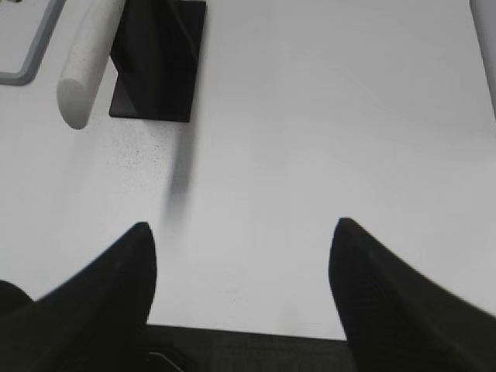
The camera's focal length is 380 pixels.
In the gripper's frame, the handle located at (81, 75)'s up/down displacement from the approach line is 3 centimetres up.
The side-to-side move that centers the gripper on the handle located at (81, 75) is 9 centimetres left.
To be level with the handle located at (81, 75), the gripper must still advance 12 centimetres.
